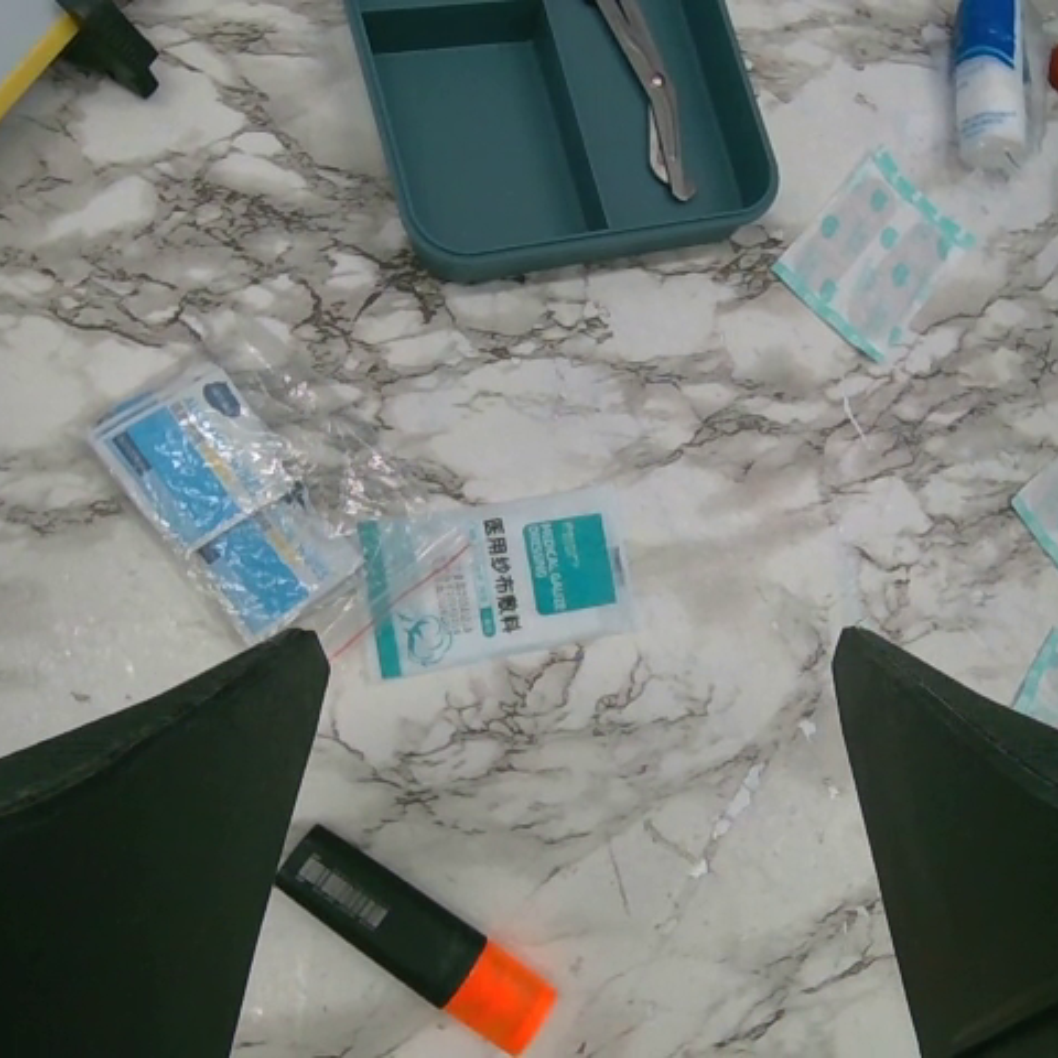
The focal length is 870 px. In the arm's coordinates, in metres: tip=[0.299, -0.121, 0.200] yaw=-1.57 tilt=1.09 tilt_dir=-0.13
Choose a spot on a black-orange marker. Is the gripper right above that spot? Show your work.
Black-orange marker: pixel (417, 937)
Where the gripper would land: (477, 684)
Offset right in the picture ~ -0.019 m
Offset up in the picture ~ -0.087 m
Picture right, in the arm's axes = (cos(yaw), sin(yaw)) = (cos(-1.57), sin(-1.57)) = (0.001, -1.000)
Picture up, in the arm's axes = (-sin(yaw), cos(yaw)) = (1.000, 0.001)
Move = offset right * picture right + offset up * picture up = -0.019 * (0.001, -1.000) + (-0.087) * (1.000, 0.001) = (-0.087, 0.019) m
New position = tip + move = (0.299, -0.121) + (-0.087, 0.019) = (0.212, -0.102) m
Distance to move = sqrt((-0.087)**2 + 0.019**2) = 0.089 m
Lined up (within 0.02 m)? 0.089 >= 0.02, so no
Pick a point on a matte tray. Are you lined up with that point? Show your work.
Matte tray: pixel (510, 104)
Where the gripper would land: (477, 684)
Offset right in the picture ~ 0.004 m
Offset up in the picture ~ 0.240 m
Picture right, in the arm's axes = (cos(yaw), sin(yaw)) = (cos(-1.57), sin(-1.57)) = (0.001, -1.000)
Picture up, in the arm's axes = (-sin(yaw), cos(yaw)) = (1.000, 0.001)
Move = offset right * picture right + offset up * picture up = 0.004 * (0.001, -1.000) + 0.240 * (1.000, 0.001) = (0.240, -0.004) m
New position = tip + move = (0.299, -0.121) + (0.240, -0.004) = (0.539, -0.125) m
Distance to move = sqrt(0.240**2 + (-0.004)**2) = 0.240 m
Lined up (within 0.02 m)? 0.240 >= 0.02, so no
